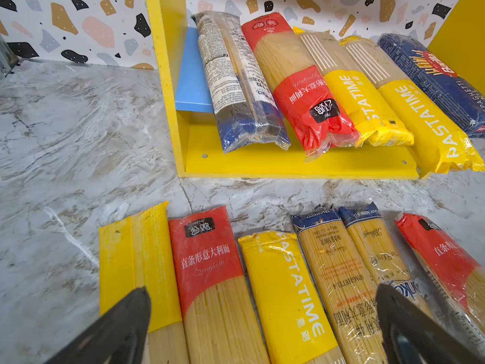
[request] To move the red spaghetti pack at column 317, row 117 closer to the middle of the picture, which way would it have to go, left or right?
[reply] Left.
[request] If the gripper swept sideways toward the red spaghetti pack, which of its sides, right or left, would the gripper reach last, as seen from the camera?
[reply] Right.
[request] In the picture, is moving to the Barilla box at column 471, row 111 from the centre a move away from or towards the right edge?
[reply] Towards.
